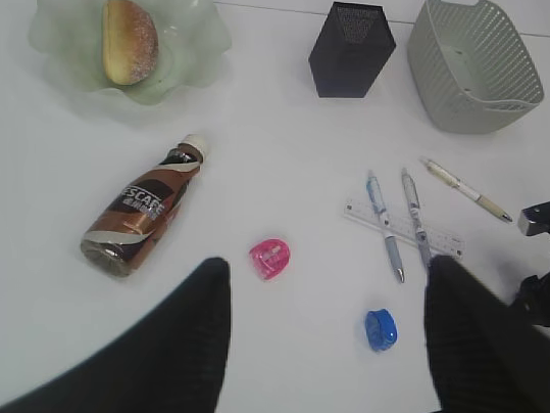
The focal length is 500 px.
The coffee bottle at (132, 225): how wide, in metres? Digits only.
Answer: 0.053
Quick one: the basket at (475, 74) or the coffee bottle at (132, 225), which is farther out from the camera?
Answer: basket
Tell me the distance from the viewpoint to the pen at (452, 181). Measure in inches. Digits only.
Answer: 27.0
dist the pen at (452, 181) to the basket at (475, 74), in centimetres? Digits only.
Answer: 23.5
